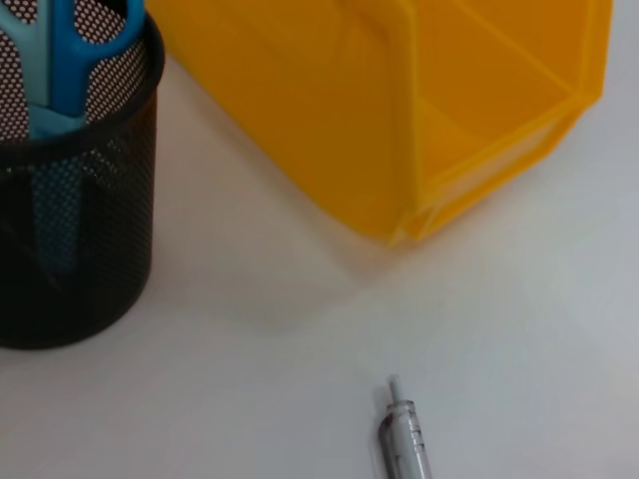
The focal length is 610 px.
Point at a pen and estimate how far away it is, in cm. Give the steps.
Pixel: (400, 431)
Endpoints: (378, 435), (420, 425)
Span in the image = √((420 − 378)² + (435 − 425)²) = 43 px
Physical span ≈ 1.6 cm
Depth = focal length × physical span ÷ span in the image = 610 × 1.6 ÷ 43 = 22.7 cm
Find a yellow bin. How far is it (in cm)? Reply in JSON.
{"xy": [397, 109], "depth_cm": 20.7}
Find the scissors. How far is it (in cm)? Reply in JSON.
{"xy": [58, 60], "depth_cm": 15.5}
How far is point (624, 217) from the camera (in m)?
0.337
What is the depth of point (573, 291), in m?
0.295
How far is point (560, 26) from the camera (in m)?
0.282
